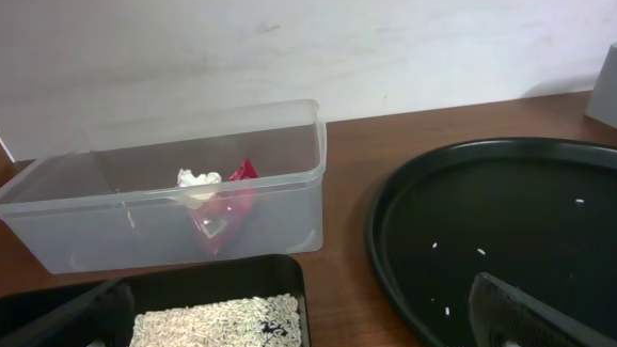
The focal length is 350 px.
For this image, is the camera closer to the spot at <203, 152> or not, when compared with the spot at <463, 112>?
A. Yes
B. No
A
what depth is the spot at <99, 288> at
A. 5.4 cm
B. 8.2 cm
B
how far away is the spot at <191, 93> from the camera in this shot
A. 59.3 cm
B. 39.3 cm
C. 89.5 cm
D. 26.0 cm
A
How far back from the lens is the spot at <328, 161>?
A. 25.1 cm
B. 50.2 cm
B
